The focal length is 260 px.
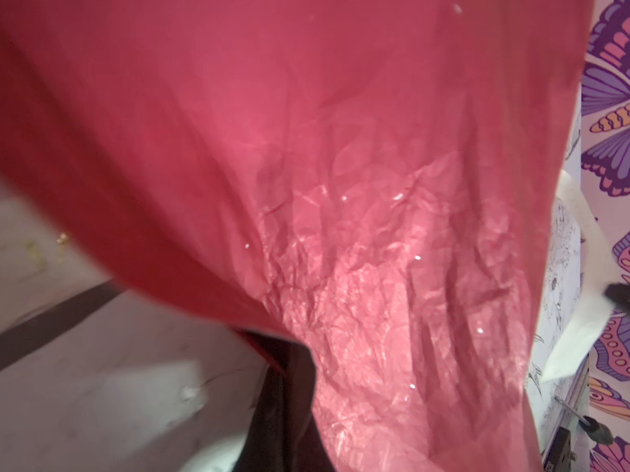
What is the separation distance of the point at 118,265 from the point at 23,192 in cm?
2.6

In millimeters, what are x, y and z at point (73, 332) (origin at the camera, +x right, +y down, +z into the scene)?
(-62, 24, 61)

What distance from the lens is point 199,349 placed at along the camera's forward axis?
0.083 metres

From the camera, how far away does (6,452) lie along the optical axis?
2.14 inches

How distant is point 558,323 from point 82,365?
52.6cm

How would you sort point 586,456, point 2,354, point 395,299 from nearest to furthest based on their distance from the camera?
point 2,354 < point 395,299 < point 586,456

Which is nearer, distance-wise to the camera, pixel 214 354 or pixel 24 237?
pixel 24 237

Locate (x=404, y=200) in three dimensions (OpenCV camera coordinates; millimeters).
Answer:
(30, -12, 96)

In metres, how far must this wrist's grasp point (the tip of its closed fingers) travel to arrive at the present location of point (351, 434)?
0.046

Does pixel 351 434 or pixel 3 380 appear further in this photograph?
pixel 351 434

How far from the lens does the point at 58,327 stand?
5.9 centimetres

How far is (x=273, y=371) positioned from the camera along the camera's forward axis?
87 mm

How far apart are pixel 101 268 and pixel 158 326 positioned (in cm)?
2.3

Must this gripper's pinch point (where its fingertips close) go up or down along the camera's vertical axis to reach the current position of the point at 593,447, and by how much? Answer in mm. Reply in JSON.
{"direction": "down", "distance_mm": 335}

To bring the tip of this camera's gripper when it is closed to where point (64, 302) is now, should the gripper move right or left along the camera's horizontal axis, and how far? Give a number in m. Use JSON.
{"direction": "left", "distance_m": 0.050}

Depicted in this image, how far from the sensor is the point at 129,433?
0.071 m

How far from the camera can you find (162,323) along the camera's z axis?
0.248 feet

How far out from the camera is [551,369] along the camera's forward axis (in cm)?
39.6

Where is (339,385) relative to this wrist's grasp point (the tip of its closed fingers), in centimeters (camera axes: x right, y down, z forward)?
(2.2, 0.8, 1.7)

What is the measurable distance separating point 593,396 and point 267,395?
774 mm

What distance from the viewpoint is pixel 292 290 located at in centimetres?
9.7

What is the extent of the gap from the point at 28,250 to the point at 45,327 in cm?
1.8

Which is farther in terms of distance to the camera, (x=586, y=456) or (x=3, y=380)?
(x=586, y=456)

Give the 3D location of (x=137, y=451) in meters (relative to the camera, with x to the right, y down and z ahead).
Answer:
(-0.052, 0.059, 0.073)

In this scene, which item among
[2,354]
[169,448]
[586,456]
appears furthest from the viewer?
[586,456]

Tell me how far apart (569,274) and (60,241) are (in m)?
0.587

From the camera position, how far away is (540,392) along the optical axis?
1.193ft
